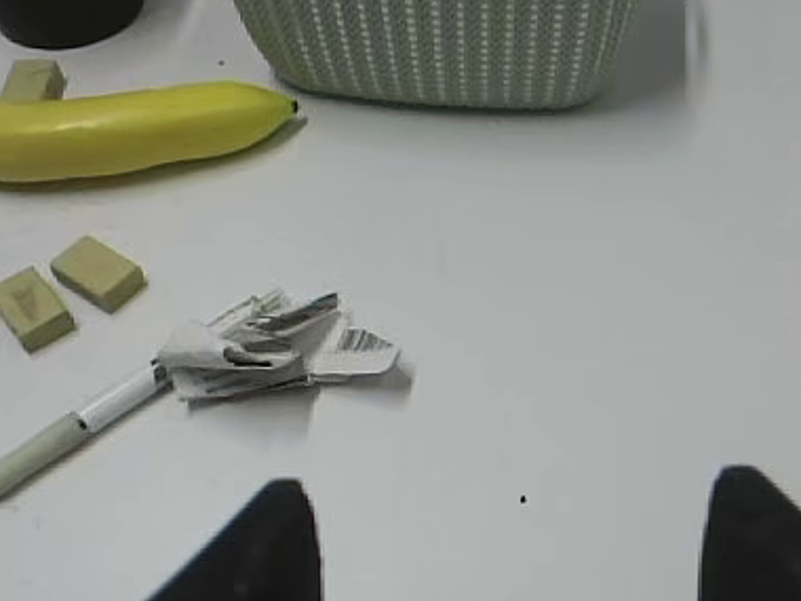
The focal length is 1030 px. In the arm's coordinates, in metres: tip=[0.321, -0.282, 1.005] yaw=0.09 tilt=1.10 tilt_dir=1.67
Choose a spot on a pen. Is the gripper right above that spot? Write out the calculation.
Pen: pixel (60, 437)
Where the gripper would land: below the image
Offset right in the image ≈ -0.170 m
Offset up in the image ≈ 0.161 m
Image right, in the arm's axes = (cos(yaw), sin(yaw)) = (cos(0.09), sin(0.09)) = (0.996, 0.090)
Image up, in the arm's axes = (-sin(yaw), cos(yaw)) = (-0.090, 0.996)
Move = offset right · image right + offset up · image up = -0.170 · (0.996, 0.090) + 0.161 · (-0.090, 0.996) = (-0.184, 0.145) m
Goal = tip + move = (0.321, -0.282) + (-0.184, 0.145) = (0.137, -0.137) m
Distance to move = √((-0.184)² + 0.145²) = 0.234 m
Lined up (within 0.02 m)? 0.234 ≥ 0.02, so no
